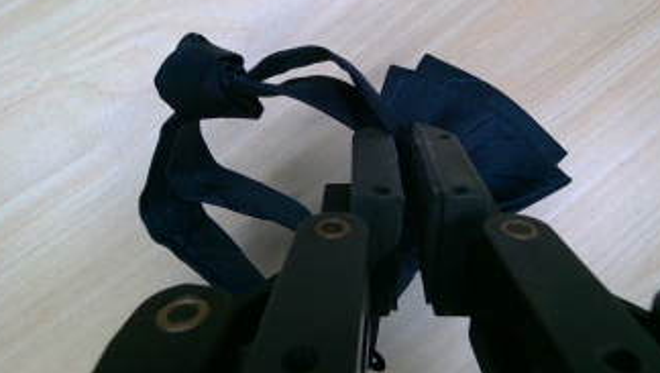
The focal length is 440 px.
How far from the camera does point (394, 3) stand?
0.573 feet

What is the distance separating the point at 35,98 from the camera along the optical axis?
17.0 cm

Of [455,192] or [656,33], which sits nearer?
[455,192]

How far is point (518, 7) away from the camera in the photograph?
176 millimetres

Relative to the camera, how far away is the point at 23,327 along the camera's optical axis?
0.164 meters

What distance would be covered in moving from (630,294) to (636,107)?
78mm

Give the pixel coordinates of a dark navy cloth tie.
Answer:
(204,80)

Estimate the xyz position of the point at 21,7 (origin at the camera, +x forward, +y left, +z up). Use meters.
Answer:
(0.172, 0.115, 0.067)

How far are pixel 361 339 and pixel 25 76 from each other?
0.566 ft

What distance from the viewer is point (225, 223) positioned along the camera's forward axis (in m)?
0.167

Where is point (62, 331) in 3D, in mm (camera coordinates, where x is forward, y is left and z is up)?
(164, 92, -50)

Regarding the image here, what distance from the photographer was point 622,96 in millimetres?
174

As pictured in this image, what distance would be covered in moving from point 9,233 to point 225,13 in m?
0.110

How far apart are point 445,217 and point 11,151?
0.531 ft

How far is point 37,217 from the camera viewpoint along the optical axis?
0.546 feet

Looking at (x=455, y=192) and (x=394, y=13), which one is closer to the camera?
(x=455, y=192)

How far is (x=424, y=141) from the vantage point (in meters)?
0.104
